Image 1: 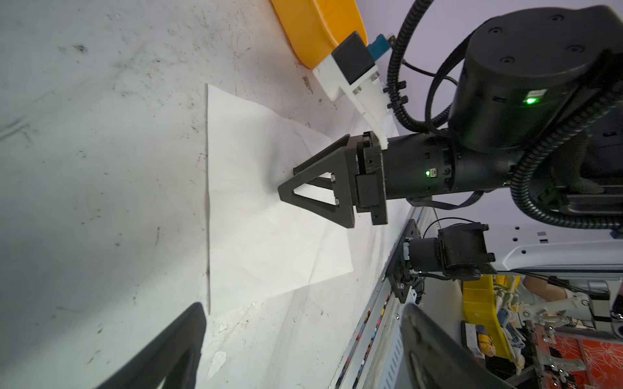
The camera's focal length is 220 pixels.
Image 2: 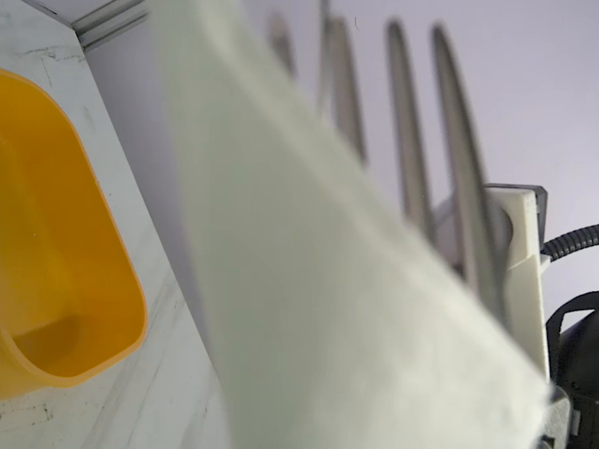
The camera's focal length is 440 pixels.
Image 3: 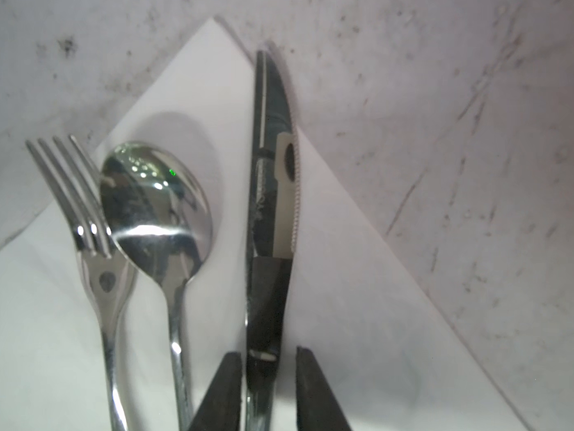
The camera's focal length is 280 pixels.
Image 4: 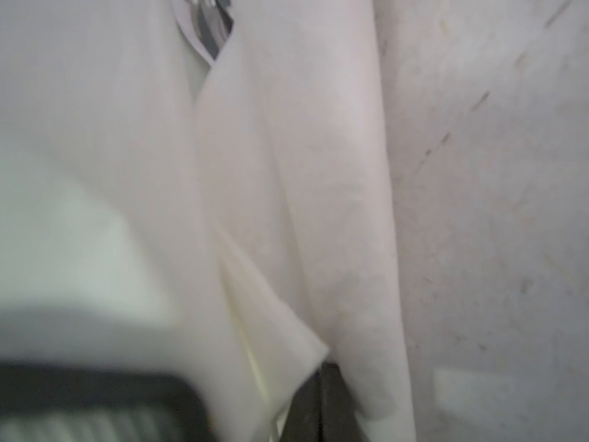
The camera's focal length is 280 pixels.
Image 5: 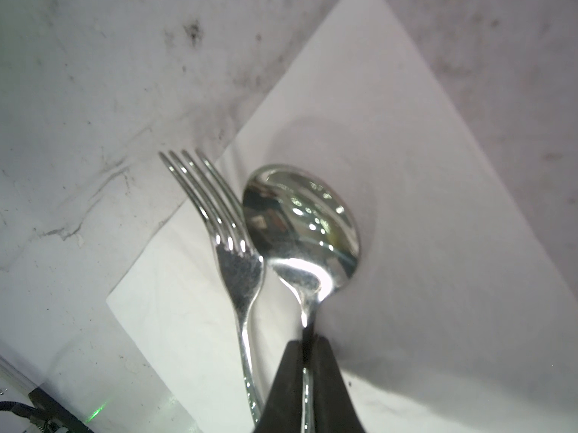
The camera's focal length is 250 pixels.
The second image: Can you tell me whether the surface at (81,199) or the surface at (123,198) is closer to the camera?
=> surface at (81,199)
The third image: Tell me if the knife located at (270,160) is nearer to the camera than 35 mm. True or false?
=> False.
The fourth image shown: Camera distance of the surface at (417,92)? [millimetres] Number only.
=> 66
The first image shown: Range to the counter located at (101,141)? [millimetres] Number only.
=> 148
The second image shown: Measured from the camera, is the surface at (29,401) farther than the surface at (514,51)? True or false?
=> False.
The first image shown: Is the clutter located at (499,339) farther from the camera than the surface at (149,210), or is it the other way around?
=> clutter located at (499,339)
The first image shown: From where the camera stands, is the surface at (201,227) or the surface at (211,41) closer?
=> surface at (201,227)
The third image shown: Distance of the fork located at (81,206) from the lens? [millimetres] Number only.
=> 93
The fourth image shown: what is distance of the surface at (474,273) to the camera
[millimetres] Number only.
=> 65
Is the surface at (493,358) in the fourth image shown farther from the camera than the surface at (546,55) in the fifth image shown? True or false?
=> True.
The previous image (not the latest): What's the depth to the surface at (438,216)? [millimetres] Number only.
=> 68
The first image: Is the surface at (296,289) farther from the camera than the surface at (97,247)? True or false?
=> True.
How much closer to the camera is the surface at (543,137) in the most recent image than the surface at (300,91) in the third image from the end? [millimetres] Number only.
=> 37
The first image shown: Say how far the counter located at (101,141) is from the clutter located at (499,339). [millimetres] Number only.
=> 927
